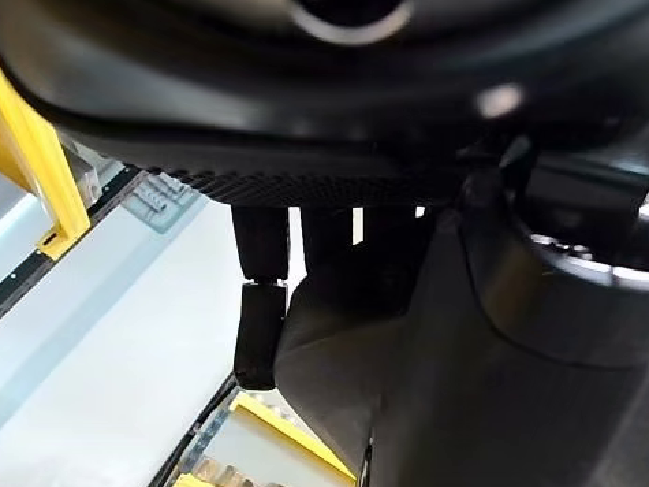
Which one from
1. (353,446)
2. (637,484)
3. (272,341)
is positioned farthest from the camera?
(272,341)

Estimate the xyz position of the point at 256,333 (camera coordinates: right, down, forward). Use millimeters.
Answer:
(-23, 29, 133)

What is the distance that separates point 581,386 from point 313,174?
54 millimetres

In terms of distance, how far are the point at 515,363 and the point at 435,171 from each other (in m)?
0.03

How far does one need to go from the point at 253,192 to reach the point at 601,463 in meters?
0.08

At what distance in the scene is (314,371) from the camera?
0.320ft

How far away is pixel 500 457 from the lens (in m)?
0.07

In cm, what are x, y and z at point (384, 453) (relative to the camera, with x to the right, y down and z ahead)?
(1.2, 4.3, 8.0)

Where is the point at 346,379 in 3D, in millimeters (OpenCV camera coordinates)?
(5, 32, 93)

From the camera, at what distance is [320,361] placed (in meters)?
0.10

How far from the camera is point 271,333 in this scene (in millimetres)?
133

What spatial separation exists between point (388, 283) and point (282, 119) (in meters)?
0.04

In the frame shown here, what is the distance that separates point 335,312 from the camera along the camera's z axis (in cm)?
9.3

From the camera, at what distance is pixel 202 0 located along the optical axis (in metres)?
0.05

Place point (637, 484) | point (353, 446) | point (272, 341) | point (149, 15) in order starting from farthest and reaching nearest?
1. point (272, 341)
2. point (353, 446)
3. point (637, 484)
4. point (149, 15)

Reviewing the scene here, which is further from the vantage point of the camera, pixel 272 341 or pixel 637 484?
pixel 272 341

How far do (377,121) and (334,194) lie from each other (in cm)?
3.2

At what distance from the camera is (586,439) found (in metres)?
0.06

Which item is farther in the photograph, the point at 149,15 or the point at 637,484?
the point at 637,484

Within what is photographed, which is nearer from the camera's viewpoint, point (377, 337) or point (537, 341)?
point (537, 341)

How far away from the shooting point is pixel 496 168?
0.206 ft

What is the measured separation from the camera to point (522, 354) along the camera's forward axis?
59mm

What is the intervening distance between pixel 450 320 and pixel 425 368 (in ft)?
0.04
